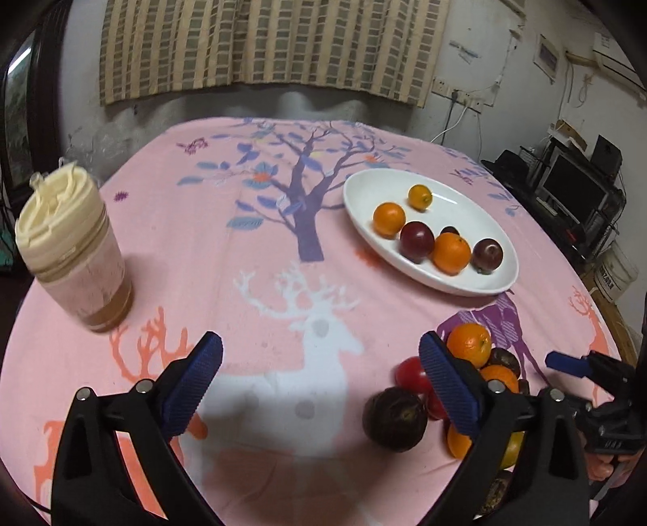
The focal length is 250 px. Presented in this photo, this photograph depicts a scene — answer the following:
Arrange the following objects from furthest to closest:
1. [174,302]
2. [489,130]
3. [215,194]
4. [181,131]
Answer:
[489,130], [181,131], [215,194], [174,302]

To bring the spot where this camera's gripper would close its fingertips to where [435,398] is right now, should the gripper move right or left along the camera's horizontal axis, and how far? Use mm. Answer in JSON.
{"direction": "right", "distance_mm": 80}

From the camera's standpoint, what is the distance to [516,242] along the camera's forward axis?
34.3 cm

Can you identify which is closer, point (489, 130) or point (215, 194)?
point (215, 194)

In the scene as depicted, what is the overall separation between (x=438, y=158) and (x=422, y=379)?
0.621 metres

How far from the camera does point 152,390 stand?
0.060 meters

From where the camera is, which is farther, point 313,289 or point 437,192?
point 437,192

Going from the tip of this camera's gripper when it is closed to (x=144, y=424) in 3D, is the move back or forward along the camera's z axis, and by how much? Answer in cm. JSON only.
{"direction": "back", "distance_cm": 8.5}

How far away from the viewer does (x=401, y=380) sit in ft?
0.513

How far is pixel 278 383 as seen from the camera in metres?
0.156

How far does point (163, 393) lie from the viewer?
6.2cm

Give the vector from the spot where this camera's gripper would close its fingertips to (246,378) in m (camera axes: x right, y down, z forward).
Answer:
(-0.051, 0.042, 0.023)

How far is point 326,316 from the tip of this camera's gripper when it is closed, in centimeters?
7.1

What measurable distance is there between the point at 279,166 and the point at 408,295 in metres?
0.282

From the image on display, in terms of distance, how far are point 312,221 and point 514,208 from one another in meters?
0.490

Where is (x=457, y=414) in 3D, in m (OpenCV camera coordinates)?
(0.048, 0.052, 0.067)

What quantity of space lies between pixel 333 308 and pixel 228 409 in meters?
0.117

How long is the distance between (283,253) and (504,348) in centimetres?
25.1

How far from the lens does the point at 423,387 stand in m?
0.148

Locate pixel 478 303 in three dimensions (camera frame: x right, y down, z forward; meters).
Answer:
(0.176, 0.041, 0.235)

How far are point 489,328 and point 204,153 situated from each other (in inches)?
19.73

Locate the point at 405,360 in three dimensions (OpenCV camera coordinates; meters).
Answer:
(0.062, 0.069, 0.165)

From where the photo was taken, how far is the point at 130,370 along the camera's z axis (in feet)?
0.440

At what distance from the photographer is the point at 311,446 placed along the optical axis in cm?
12.8

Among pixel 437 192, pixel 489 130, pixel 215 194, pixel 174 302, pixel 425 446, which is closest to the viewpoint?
pixel 425 446

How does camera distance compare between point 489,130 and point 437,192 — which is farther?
point 489,130

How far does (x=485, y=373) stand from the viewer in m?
0.145
